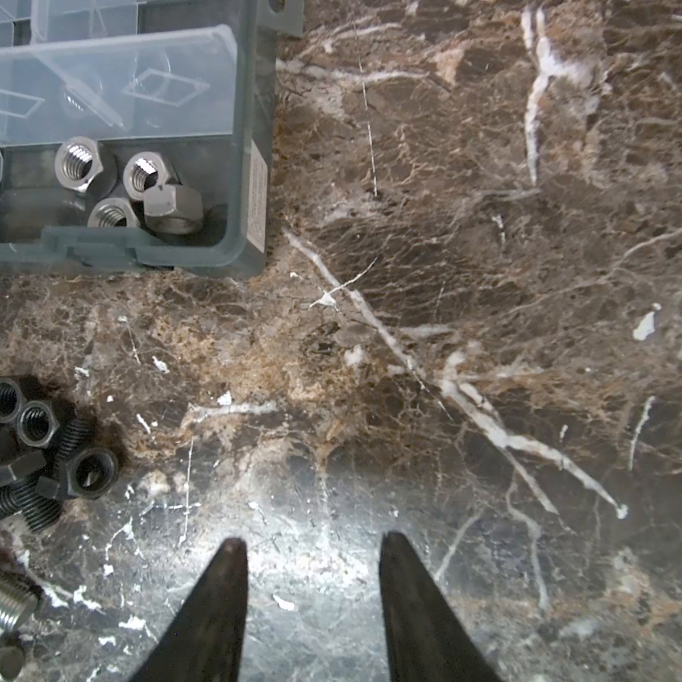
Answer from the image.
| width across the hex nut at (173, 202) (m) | 0.023 |
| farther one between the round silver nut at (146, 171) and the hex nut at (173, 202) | round silver nut |
